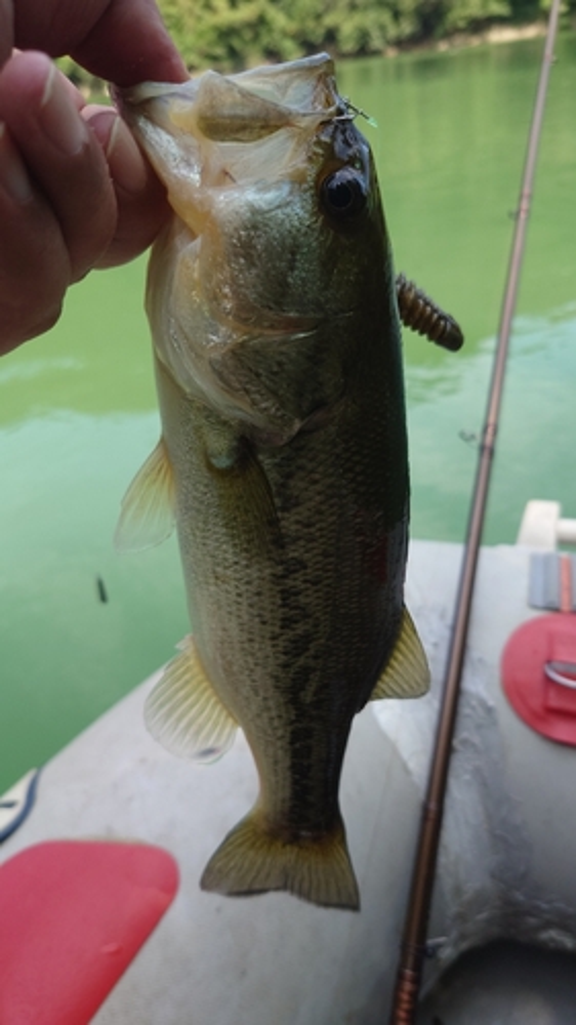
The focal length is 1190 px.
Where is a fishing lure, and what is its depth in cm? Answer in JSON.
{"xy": [427, 316], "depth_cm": 37.7}
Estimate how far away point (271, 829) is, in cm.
44.8
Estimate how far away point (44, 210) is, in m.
0.316
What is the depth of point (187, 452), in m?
0.373
